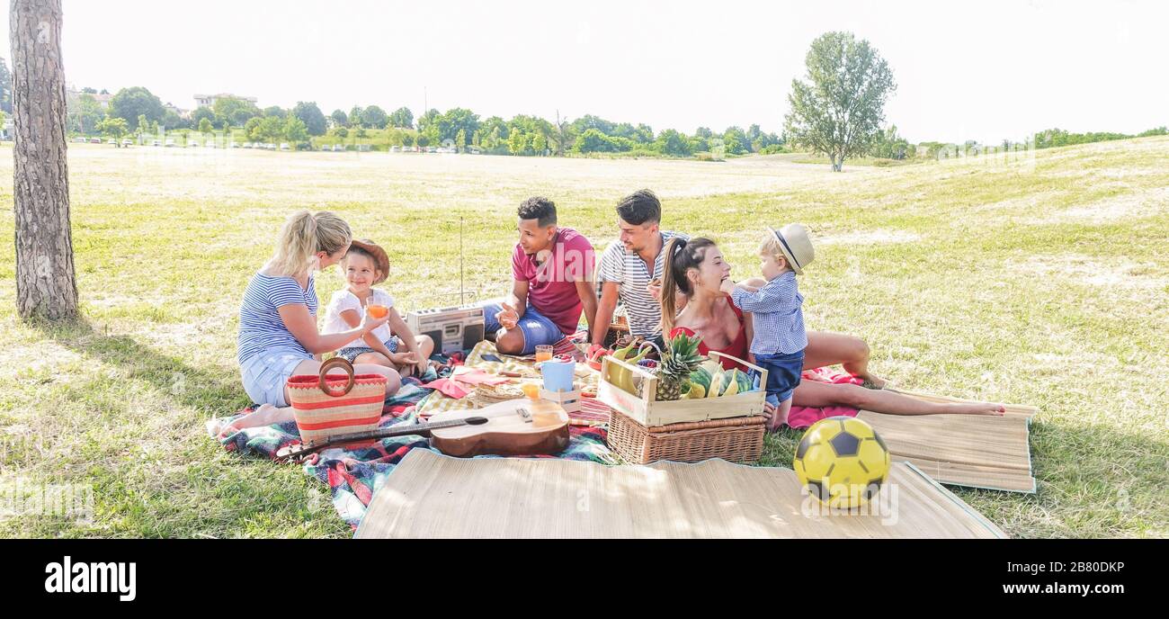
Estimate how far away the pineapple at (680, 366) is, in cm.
407.0
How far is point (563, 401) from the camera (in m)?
4.793
